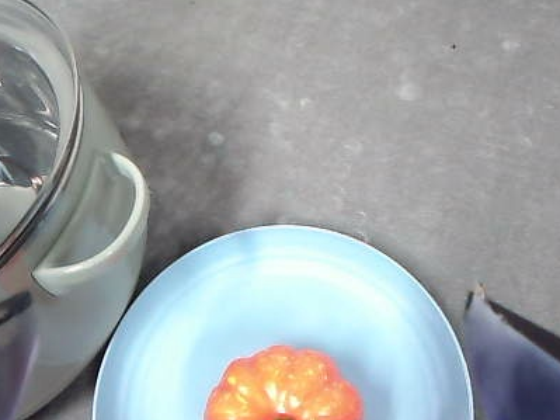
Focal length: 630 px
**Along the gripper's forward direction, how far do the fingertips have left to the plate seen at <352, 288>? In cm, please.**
Something like 21.6 cm.

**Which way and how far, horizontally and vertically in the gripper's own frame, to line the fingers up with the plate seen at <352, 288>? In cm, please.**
Move 6.2 cm right and 12.2 cm down.

